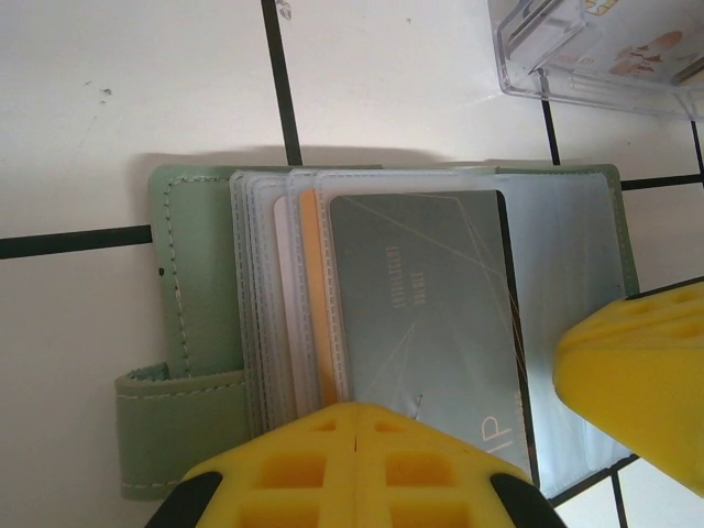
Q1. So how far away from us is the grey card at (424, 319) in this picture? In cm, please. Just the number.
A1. 10.8

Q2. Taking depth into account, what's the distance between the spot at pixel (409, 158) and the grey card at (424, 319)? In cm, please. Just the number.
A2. 4.9

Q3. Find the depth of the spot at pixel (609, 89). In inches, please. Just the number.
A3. 6.8

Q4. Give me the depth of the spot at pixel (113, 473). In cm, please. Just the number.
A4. 8.8

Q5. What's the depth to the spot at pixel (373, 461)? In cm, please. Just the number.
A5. 6.8

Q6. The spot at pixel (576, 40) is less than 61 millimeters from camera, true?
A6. No

